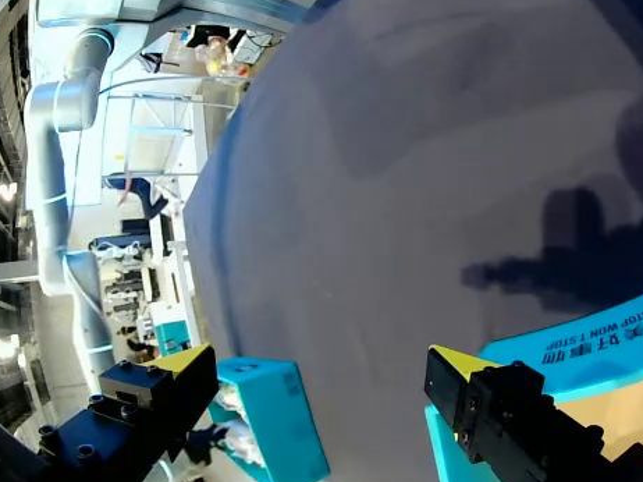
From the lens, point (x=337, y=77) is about 42 cm away.
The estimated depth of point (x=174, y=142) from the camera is 377 cm.
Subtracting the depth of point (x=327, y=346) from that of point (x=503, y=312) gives -23 cm.
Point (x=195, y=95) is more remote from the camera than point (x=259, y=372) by 262 cm.
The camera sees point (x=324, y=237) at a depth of 48 cm.
